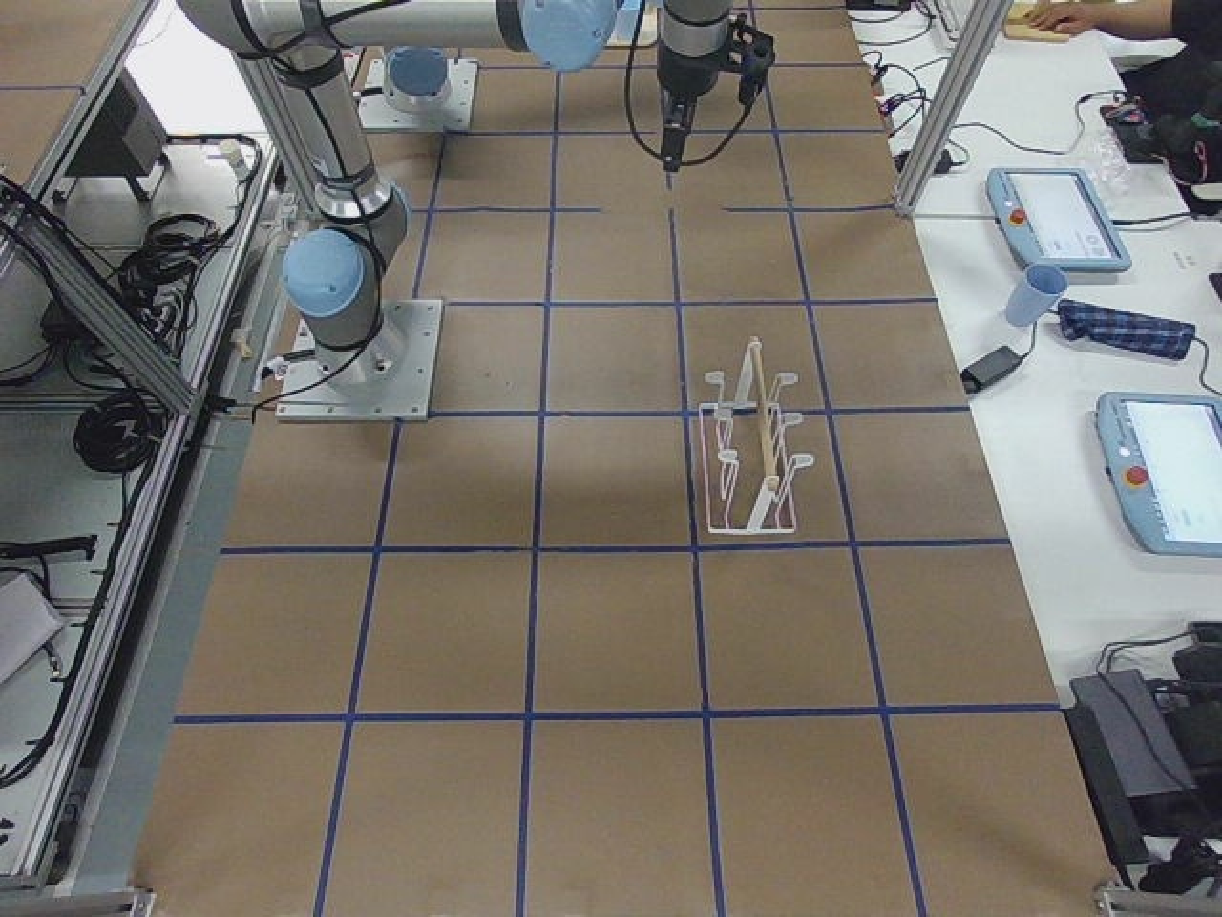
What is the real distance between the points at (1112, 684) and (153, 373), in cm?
213.6
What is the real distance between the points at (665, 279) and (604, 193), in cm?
26.5
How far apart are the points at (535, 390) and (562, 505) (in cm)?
22.2
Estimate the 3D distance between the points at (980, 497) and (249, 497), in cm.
114.3
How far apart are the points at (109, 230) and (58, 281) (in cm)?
96.8
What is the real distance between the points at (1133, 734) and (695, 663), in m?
0.571
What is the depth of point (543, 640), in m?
0.994
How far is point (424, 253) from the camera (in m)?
1.359
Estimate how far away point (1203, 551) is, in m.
1.115
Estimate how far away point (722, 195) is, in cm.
143.6
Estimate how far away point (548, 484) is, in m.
1.117
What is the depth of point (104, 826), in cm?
159.3
